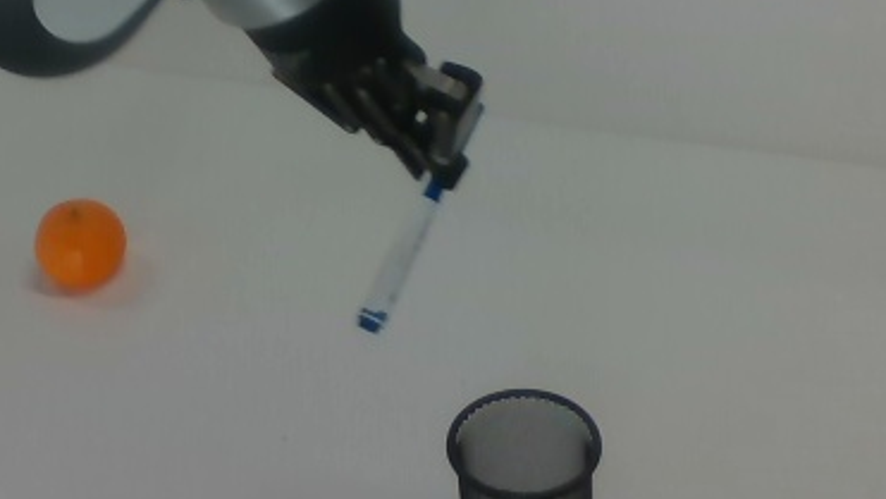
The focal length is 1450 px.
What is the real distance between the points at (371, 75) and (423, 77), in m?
0.028
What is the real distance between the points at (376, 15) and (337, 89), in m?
0.070
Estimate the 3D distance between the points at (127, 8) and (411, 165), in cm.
26.7
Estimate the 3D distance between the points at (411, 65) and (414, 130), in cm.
5.3
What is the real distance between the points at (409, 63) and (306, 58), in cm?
5.6
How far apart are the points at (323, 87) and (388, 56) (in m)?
0.055
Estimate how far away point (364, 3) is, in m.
0.683
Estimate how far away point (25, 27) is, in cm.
57.4
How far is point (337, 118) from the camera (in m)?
0.796
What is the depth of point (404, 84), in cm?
71.4
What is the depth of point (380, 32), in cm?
69.6
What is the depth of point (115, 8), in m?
0.586
